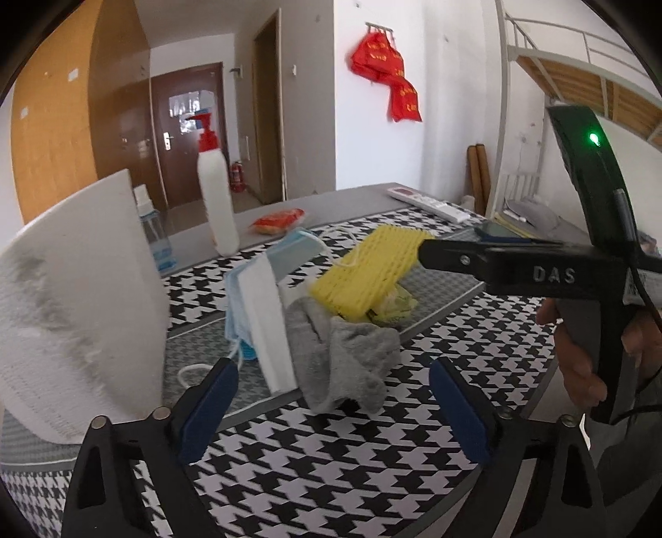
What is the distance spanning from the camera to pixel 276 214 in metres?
0.383

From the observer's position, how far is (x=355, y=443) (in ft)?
0.466

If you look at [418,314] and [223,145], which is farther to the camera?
[223,145]

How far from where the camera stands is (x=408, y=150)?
58.46 inches

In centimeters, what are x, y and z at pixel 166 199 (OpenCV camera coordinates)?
(-236.9, -126.7, 291.6)

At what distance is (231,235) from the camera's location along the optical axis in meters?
0.319

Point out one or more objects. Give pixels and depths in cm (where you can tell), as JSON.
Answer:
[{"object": "white foam box", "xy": [75, 298]}, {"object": "grey sock", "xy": [344, 360], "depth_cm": 14.5}]

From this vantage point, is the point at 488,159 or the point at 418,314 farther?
the point at 488,159

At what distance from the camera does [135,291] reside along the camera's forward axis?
0.162 m

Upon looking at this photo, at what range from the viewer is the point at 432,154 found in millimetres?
1601

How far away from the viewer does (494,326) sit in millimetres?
217

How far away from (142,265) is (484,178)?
253.9 centimetres

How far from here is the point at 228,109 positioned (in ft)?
8.843

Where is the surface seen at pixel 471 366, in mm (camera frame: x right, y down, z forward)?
(115, 66, 184)

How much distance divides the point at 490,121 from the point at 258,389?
2.674m

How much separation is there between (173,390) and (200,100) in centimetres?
383.1

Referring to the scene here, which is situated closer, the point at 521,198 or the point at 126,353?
the point at 126,353

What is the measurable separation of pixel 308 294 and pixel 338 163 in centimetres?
129.0
